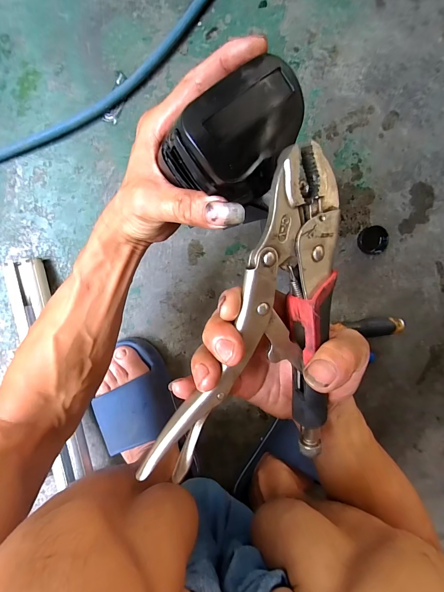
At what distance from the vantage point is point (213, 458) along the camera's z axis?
508 millimetres

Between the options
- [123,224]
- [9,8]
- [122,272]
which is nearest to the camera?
[123,224]

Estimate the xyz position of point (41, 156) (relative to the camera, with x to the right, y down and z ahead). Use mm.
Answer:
(-268, -206, 425)

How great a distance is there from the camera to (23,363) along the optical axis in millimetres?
261

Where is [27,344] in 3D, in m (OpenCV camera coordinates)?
(-0.178, 0.045, 0.263)

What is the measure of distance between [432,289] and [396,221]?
13.6 cm

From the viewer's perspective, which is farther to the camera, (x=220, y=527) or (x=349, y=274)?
(x=349, y=274)

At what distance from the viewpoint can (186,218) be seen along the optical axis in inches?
7.32

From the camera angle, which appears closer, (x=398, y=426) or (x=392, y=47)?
(x=392, y=47)

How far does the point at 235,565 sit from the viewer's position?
22.1 centimetres

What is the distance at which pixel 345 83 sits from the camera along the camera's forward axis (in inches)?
16.73

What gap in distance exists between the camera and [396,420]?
51.9 centimetres

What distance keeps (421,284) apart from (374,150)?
0.23 metres

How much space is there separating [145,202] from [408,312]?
490 millimetres

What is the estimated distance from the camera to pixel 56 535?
0.419 ft

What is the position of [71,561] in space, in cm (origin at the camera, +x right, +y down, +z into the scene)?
(-6.1, 10.8, 11.7)

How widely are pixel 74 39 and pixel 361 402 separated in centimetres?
72.8

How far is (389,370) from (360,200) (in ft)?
0.98

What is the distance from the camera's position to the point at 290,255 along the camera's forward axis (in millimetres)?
178

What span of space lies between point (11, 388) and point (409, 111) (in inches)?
24.61

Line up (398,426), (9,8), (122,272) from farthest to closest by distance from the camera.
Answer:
1. (398,426)
2. (9,8)
3. (122,272)

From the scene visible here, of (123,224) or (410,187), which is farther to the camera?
(410,187)

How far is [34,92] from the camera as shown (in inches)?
16.08
